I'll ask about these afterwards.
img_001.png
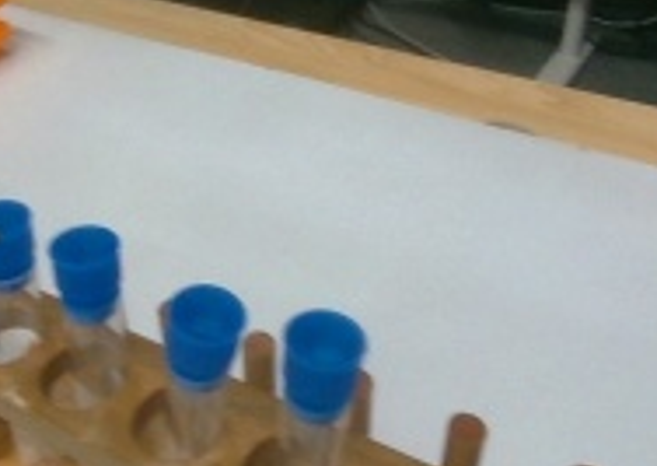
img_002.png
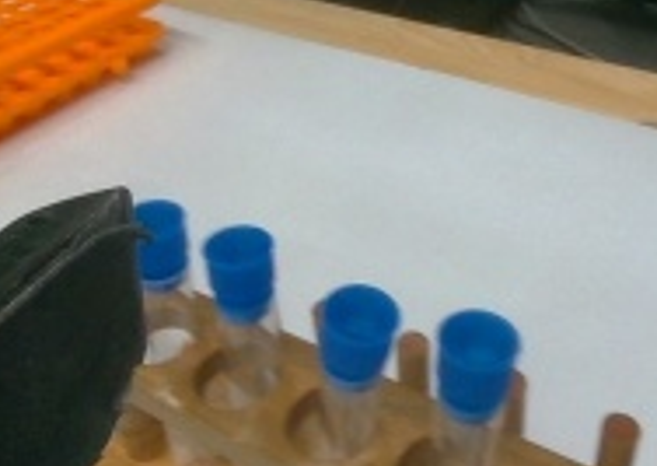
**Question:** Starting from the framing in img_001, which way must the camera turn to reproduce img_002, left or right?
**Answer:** Left.

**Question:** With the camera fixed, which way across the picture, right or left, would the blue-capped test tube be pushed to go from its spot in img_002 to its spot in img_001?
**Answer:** Left.

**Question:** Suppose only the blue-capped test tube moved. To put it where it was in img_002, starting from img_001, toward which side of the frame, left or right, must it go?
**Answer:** Right.

